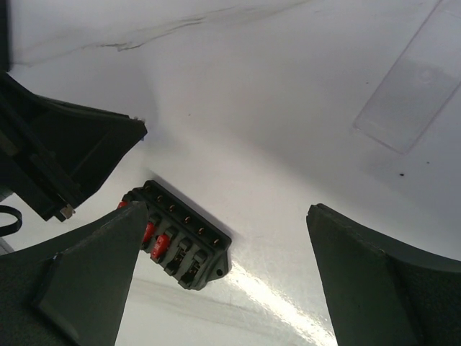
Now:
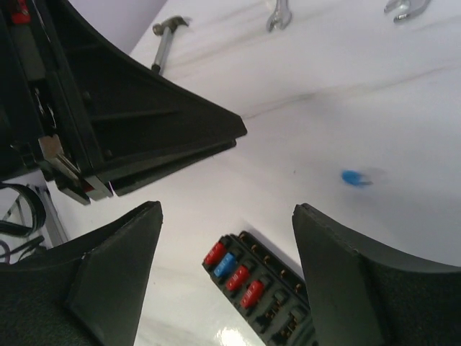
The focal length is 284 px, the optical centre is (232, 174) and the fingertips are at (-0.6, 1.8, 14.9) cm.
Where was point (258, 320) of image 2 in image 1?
[169, 266]
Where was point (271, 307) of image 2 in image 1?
[179, 253]
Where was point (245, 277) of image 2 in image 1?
[153, 230]
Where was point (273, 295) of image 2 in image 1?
[178, 245]
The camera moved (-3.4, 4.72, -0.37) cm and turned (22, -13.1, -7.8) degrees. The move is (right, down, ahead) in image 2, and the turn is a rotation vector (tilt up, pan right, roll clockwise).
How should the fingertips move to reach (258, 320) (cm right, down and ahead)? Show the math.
In image 1: (169, 266)
Lens distortion: small
Corrected for the turn = (169, 266) rotated by (-22, 13.1, 7.8) degrees = (206, 398)
Shift in y = 398 - 320 = 78 px
Pixels from centre = 398 - 174 = 224 px
Depth = (focal length * move down - pixels from centre * move ahead) / shift = (284 * 4.72 - 224 * (-0.37)) / 78 = (1340.48 - (-82.88)) / 78 = 1423.36 / 78 = 18.2 cm
Right of the camera = (x - centre x) * depth / focal length = (258 - 232) * 18.2 / 284 = 1.7 cm
Down from the camera = (y - centre y) * depth / focal length = (320 - 174) * 18.2 / 284 = 9.4 cm
From the fingertips = (right, down, depth) - fingertips = (1.7, 9.4, 18.2) - (-0.6, 1.8, 14.9) = (2.3, 7.6, 3.3) cm
If I closed now, would that point be between the fingertips? no
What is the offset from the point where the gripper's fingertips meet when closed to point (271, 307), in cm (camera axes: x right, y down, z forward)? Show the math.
In image 1: (179, 253)
Lens distortion: small
Corrected for the turn = (179, 253) rotated by (-22, 13.1, 7.8) degrees = (221, 383)
Shift in y = 383 - 307 = 76 px
Pixels from centre = 383 - 174 = 209 px
Depth = (focal length * move down - pixels from centre * move ahead) / shift = (284 * 4.72 - 209 * (-0.37)) / 76 = (1340.48 - (-77.33)) / 76 = 1417.81 / 76 = 18.7 cm
Right of the camera = (x - centre x) * depth / focal length = (271 - 232) * 18.7 / 284 = 2.6 cm
Down from the camera = (y - centre y) * depth / focal length = (307 - 174) * 18.7 / 284 = 8.8 cm
From the fingertips = (right, down, depth) - fingertips = (2.6, 8.8, 18.7) - (-0.6, 1.8, 14.9) = (3.2, 7.0, 3.8) cm
If I closed now, would that point be between the fingertips? no
